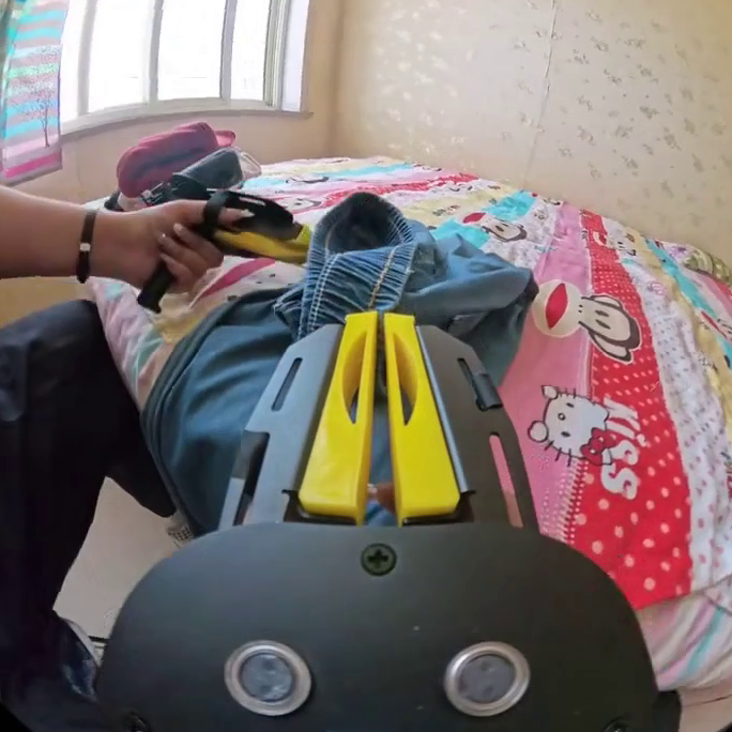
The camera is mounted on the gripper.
Of the spot at (269, 567) and the spot at (344, 185), the one with the larger depth is the spot at (344, 185).
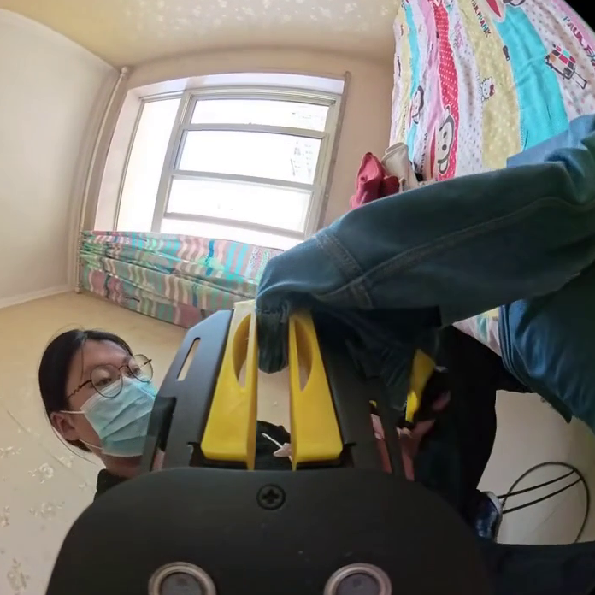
Of the spot at (252, 157) and the spot at (416, 172), the one with the larger depth is the spot at (252, 157).
